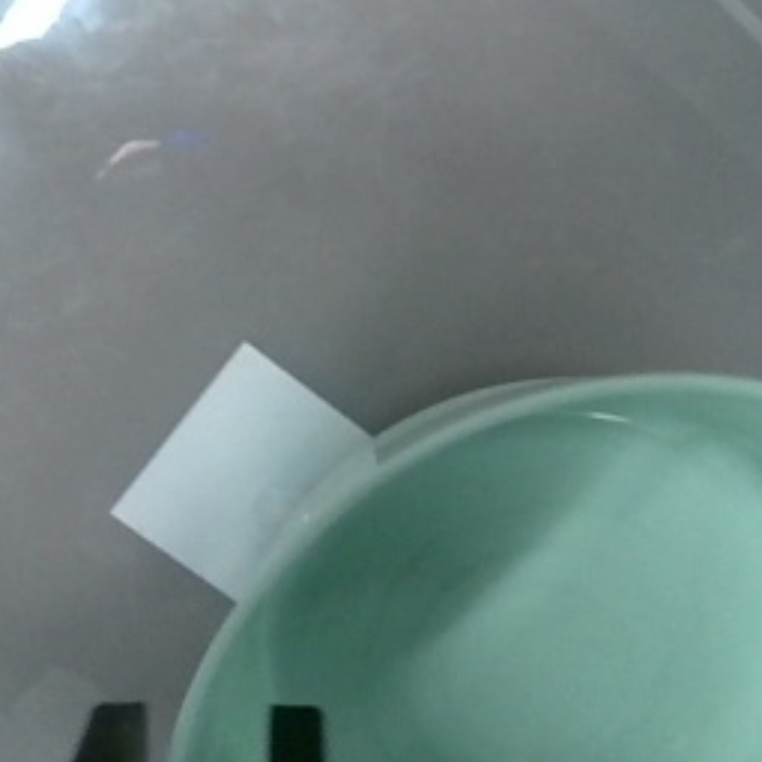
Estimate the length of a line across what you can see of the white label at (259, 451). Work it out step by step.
Actual size: about 3.5 cm
Edges: (175, 561), (309, 388)
Size in the image = sqrt((309 - 175)^2 + (561 - 388)^2) = 219 px
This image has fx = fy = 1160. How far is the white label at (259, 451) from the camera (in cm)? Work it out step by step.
Depth = focal length * actual size / size in the image = 1160 * 3.5 / 219 = 18.5 cm
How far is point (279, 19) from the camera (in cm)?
16.8
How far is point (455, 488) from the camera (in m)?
0.184
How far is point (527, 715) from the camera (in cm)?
19.4
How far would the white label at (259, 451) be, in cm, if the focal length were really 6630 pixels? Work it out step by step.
Depth = focal length * actual size / size in the image = 6630 * 3.5 / 219 = 106.0 cm
